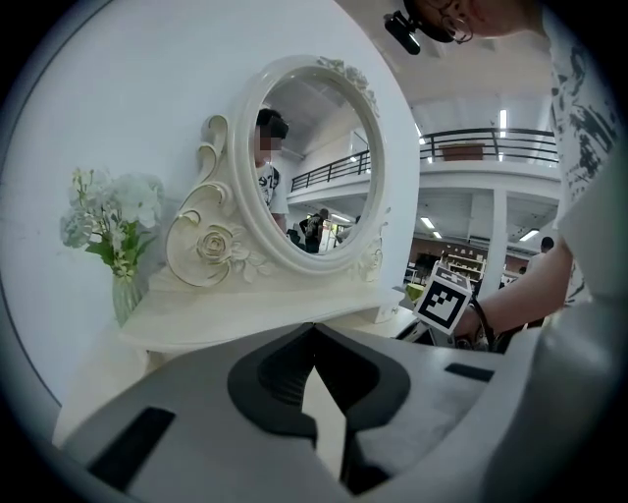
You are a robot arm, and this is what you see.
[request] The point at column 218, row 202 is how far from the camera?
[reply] 0.224 m or so.
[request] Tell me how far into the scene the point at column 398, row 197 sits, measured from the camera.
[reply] I'd estimate 0.625 m.
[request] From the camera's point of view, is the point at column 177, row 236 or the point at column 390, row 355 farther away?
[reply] The point at column 177, row 236, it's more distant.
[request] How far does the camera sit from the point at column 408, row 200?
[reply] I'd estimate 0.757 m.
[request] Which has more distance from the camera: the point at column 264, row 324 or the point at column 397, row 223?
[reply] The point at column 397, row 223, it's more distant.
